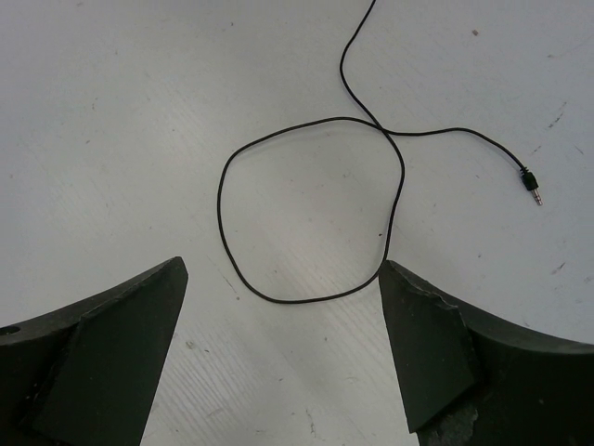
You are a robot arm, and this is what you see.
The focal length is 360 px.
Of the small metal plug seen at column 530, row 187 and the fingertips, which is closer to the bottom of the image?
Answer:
The fingertips are nearer the bottom of the image than the small metal plug seen at column 530, row 187.
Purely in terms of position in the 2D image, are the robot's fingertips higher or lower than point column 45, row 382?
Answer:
In the 2D image, the robot's fingertips appear higher than point column 45, row 382.
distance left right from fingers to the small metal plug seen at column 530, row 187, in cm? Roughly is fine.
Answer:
Estimate: 20 centimeters to the right.
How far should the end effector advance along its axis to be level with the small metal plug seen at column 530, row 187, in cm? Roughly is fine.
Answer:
14 centimeters or so.
